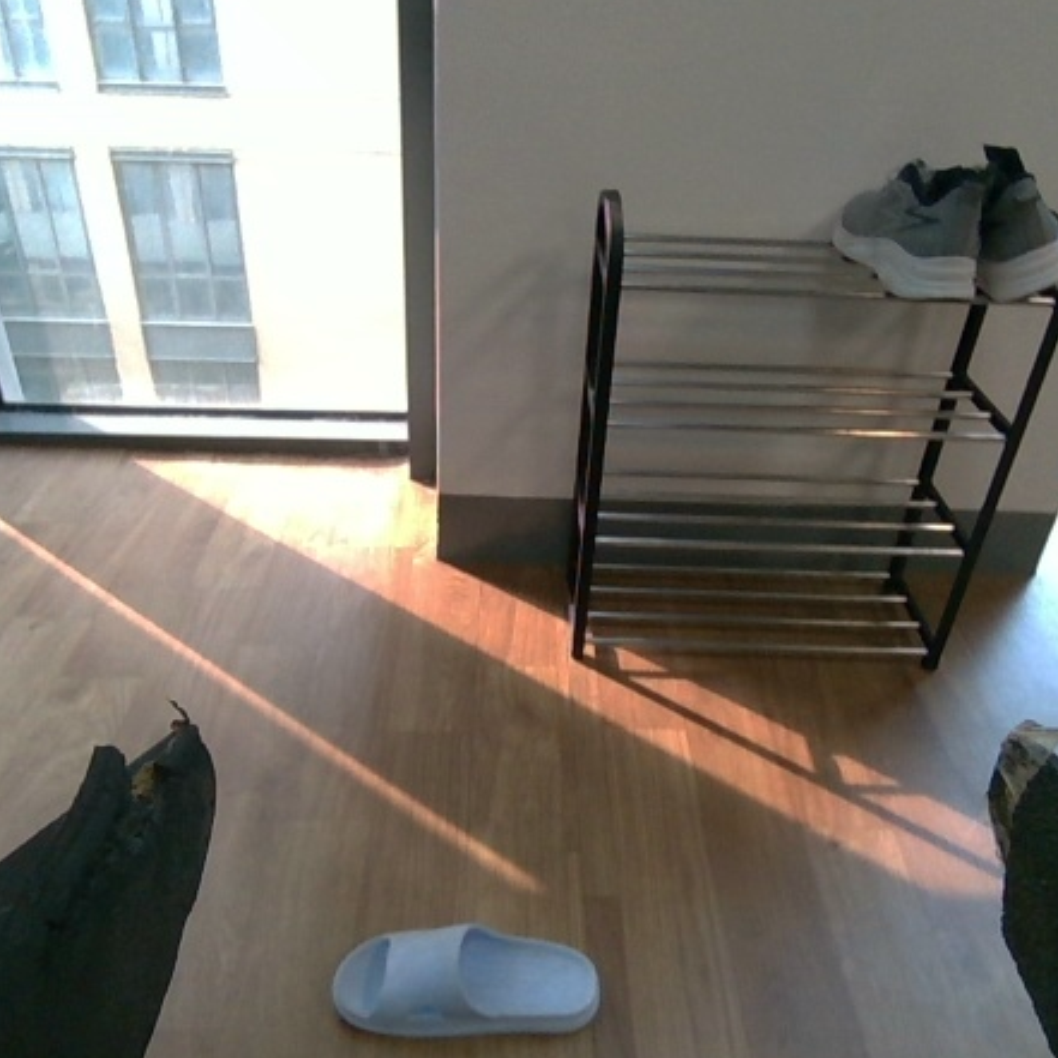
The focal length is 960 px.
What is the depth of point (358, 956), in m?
0.82
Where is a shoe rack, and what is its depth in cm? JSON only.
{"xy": [857, 591], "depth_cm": 131.5}
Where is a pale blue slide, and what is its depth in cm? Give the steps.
Position in the image: (464, 977)
Edge pixels: (333, 985), (595, 975)
Apparent size = √((595 − 333)² + (985 − 975)²) = 262 px
Real size ≈ 22.1 cm
Depth = focal length × real size / apparent size = 960 × 22.1 / 262 = 81.0 cm
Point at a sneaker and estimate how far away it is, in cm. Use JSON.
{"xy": [910, 226], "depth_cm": 91.5}
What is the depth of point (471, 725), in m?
1.07
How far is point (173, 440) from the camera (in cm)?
164.3
